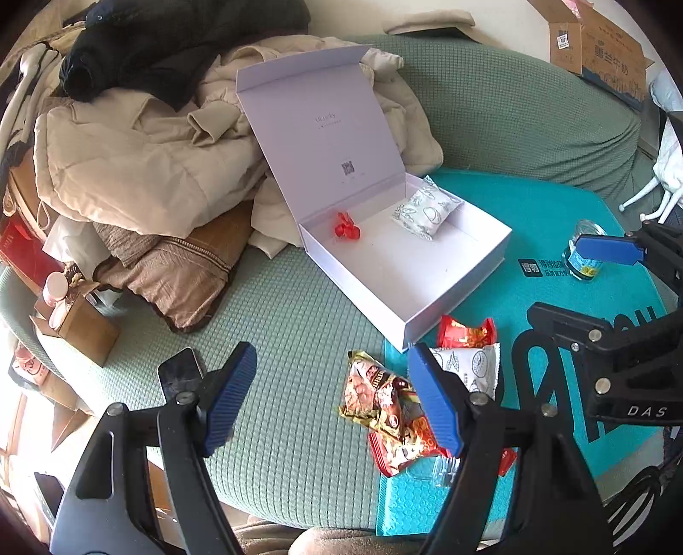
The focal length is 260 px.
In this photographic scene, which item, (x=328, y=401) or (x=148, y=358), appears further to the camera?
(x=148, y=358)

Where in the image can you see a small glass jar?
(585, 269)

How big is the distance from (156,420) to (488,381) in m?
0.263

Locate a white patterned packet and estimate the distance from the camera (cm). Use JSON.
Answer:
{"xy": [427, 208], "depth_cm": 36.5}

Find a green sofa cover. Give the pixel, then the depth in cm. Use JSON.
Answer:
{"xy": [290, 324], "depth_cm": 33.2}

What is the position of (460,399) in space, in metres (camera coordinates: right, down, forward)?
(0.042, 0.041, 0.072)

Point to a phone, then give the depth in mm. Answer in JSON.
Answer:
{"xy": [182, 372], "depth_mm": 291}

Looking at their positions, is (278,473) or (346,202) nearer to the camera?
(278,473)

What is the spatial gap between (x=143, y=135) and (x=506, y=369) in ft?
1.863

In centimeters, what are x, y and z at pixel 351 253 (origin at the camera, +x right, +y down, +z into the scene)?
(2.7, -3.0, 39.3)

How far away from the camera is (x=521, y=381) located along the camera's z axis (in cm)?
22.6

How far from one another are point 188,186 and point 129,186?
7.7cm

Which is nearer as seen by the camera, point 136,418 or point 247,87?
point 136,418

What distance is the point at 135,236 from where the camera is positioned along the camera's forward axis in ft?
1.041

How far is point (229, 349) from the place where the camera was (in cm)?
32.0

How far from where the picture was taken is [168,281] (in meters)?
0.337

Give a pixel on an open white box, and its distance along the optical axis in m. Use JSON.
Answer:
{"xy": [462, 281], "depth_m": 0.269}

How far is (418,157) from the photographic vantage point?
0.471m

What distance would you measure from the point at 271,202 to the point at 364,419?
33.0cm

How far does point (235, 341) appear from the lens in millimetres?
328

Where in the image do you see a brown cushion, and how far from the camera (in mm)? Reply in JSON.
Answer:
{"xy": [183, 273], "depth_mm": 342}

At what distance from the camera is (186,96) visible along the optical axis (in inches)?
12.07

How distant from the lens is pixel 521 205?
1.384 ft
